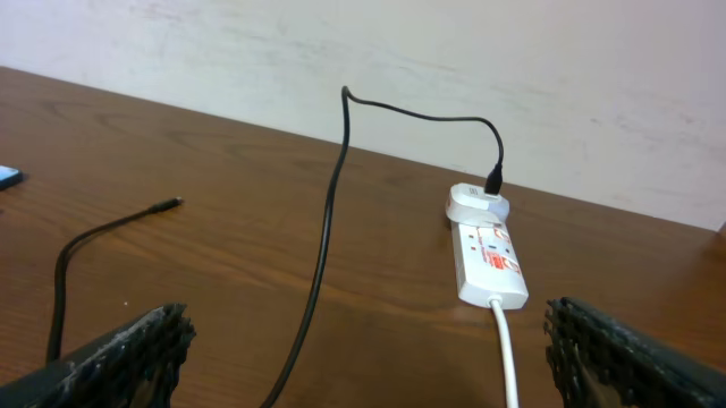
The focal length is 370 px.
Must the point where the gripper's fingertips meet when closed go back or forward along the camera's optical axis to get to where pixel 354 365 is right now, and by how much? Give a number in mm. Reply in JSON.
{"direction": "forward", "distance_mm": 177}

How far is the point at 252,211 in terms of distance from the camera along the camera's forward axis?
0.415 m

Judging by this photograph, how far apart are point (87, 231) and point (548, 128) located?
2.023 feet

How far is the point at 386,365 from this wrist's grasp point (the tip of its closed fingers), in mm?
203

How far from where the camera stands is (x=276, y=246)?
0.372 meters

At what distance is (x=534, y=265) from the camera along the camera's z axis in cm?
42.5

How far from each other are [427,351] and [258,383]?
5.13 inches

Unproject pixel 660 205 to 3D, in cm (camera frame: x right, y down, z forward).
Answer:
(50.6, 0.6, 61.2)

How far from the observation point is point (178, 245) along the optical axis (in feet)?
1.146

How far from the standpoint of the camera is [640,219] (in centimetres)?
57.8

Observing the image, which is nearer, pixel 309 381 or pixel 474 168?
pixel 309 381

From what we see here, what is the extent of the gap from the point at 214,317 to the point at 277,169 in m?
0.259

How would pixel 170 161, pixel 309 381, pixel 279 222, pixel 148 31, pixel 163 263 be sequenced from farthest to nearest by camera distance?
pixel 148 31
pixel 170 161
pixel 279 222
pixel 163 263
pixel 309 381

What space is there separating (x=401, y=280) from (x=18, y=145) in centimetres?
49.8

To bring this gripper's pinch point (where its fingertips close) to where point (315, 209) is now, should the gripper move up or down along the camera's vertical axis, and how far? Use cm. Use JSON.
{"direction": "up", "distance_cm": 2.6}

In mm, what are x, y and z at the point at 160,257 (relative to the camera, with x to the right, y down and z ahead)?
(-181, 51, 333)

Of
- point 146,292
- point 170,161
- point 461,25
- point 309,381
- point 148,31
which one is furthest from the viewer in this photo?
point 148,31

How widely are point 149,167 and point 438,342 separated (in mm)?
399

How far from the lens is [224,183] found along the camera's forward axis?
1.500ft

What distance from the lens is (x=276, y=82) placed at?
587 millimetres

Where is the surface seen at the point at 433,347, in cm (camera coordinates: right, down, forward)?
(6.0, 11.8, 29.7)

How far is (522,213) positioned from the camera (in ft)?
1.746

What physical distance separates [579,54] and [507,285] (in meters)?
0.378

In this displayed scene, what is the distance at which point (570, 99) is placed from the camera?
1.802ft

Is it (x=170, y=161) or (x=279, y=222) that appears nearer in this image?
(x=279, y=222)

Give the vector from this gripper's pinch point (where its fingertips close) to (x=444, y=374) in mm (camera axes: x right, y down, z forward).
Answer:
(64, 96, 183)
